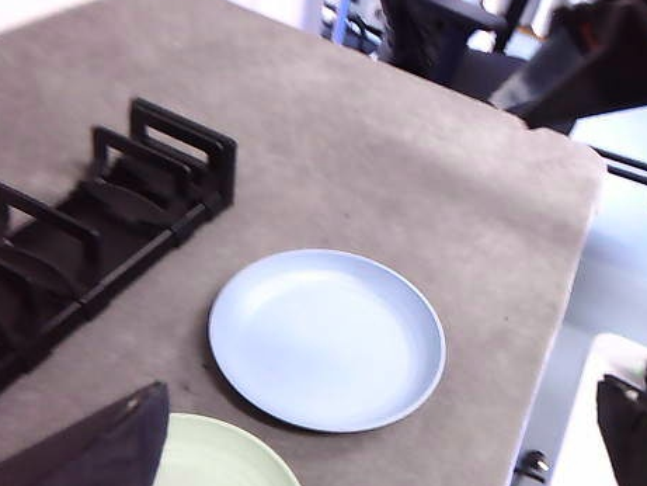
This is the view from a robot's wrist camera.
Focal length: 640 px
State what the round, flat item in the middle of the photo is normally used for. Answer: It is a plate, normally used for serving and eating food.
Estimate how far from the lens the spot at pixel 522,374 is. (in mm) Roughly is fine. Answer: About 556 mm.
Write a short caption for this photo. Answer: Two plates beside a black rack
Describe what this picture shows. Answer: A pale blue plate and a partly visible light green plate sit on a greyish-brown surface near a black slotted rack, with dark gripper parts at the edges.
